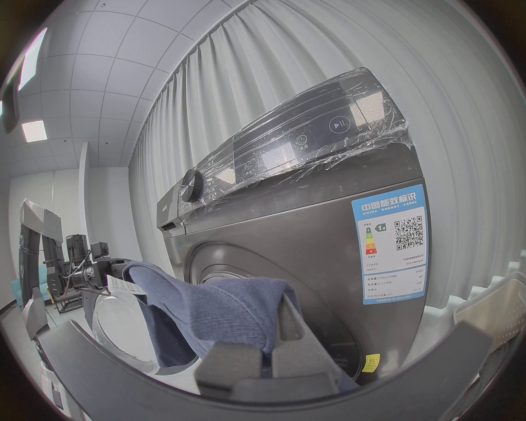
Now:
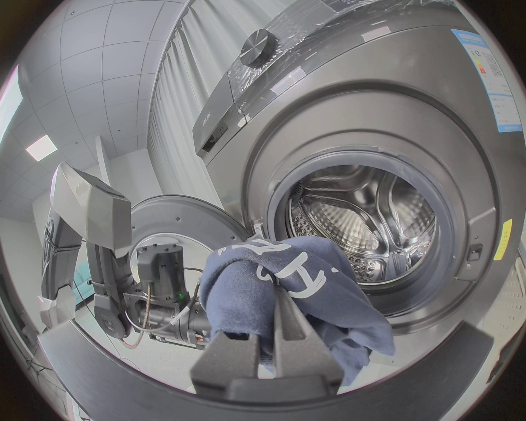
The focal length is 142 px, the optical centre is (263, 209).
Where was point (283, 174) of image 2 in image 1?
[207, 276]
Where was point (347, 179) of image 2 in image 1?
hidden
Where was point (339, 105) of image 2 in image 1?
[234, 253]
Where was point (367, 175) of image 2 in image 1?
hidden
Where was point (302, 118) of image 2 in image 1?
[216, 249]
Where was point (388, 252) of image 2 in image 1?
hidden
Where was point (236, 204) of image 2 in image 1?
[181, 277]
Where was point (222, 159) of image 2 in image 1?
[173, 243]
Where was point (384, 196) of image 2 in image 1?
hidden
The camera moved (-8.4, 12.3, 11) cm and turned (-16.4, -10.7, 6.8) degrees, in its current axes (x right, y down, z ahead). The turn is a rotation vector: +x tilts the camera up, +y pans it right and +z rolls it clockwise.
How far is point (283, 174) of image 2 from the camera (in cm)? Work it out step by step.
Match in image 1: (207, 276)
Lens distortion: too large to triangulate
Depth by eye ≈ 21.6 cm
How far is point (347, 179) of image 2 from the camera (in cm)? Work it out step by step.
Match in image 1: hidden, so can't triangulate
Depth by eye ≈ 40.1 cm
